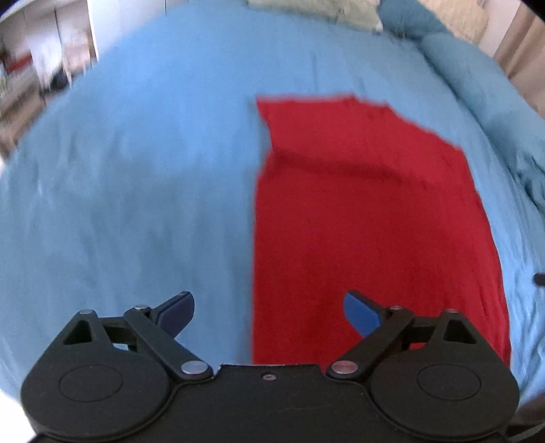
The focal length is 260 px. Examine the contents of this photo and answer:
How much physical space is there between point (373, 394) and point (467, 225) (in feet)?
1.46

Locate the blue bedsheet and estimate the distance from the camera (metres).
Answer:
(135,187), 0.286 metres

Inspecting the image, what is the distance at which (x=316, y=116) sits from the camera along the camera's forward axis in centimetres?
41.3

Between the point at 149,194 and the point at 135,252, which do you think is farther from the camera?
the point at 149,194

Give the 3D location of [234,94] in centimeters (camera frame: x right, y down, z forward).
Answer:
(-7.0, -23.4, 42.0)

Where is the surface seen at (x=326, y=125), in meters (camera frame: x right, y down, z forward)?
(0.092, -0.164, 0.404)

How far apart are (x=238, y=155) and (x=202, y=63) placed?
306 millimetres

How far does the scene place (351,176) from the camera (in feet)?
1.16

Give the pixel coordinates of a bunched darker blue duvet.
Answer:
[477, 78]

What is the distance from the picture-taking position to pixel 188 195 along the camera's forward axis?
29.5 centimetres

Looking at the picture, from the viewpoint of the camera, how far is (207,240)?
0.27m

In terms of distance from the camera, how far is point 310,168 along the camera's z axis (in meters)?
0.35

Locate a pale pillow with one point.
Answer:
[326, 10]

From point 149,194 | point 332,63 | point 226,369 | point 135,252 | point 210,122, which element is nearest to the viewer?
point 226,369

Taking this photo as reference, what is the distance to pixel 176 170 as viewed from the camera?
311 millimetres

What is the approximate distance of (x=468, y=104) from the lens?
2.044 ft

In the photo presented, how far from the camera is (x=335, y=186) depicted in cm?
33.7

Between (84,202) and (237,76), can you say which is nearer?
(84,202)

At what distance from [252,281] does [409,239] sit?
21.9 cm

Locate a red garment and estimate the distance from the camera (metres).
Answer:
(368, 218), 0.318 metres

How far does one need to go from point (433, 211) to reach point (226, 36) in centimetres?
67.7
